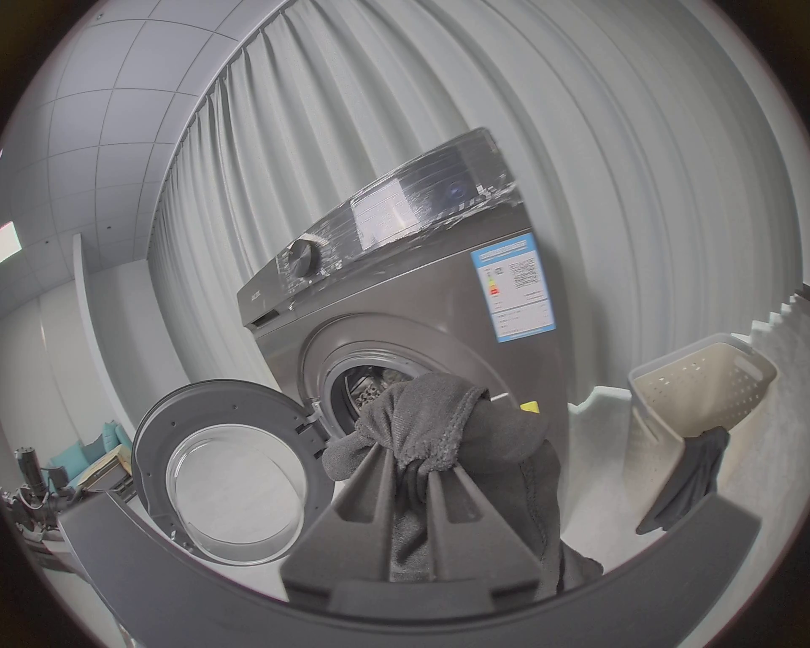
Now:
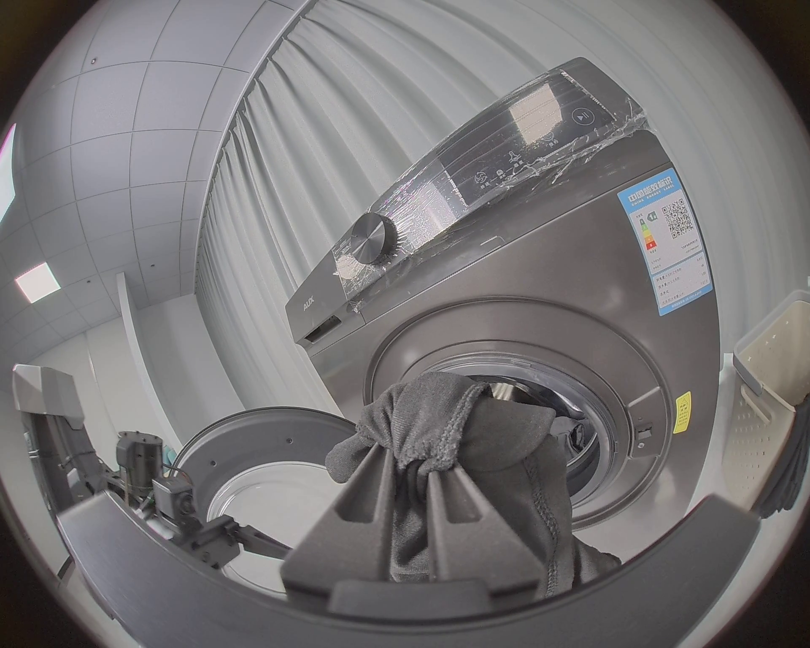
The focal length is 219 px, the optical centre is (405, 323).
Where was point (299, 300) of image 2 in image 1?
[248, 291]
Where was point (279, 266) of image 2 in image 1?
[235, 244]
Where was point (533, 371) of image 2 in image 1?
[415, 368]
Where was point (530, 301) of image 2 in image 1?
[406, 319]
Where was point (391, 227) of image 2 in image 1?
[316, 253]
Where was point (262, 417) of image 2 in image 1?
[213, 387]
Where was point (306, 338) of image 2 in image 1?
[253, 323]
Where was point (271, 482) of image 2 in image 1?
[218, 442]
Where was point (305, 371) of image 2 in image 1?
[252, 349]
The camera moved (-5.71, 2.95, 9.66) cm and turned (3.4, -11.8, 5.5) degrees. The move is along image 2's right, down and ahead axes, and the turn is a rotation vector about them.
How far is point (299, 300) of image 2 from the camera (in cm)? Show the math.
Same point in image 1: (248, 291)
Lens distortion: too large to triangulate
Estimated depth ≈ 38.8 cm
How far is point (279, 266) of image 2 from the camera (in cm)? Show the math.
Same point in image 1: (235, 244)
Lens distortion: too large to triangulate
Estimated depth ≈ 124.4 cm
